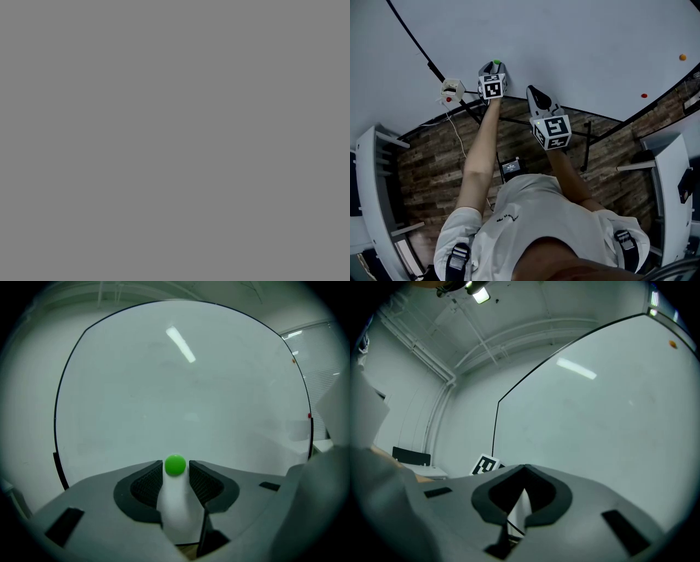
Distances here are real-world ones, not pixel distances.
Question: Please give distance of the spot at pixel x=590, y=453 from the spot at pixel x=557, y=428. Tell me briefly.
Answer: About 119 millimetres, straight-line.

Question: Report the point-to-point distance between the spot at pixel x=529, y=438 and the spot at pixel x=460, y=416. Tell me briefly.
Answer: approx 1723 millimetres

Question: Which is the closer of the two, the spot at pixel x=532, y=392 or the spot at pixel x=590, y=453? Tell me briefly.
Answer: I'd say the spot at pixel x=590, y=453.

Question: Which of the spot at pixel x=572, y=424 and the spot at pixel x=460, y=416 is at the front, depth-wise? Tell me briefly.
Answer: It looks like the spot at pixel x=572, y=424 is nearer.

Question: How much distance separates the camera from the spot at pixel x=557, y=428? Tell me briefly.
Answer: Its depth is about 252 millimetres.

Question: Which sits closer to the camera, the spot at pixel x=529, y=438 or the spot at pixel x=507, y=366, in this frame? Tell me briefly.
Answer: The nearer one is the spot at pixel x=529, y=438.

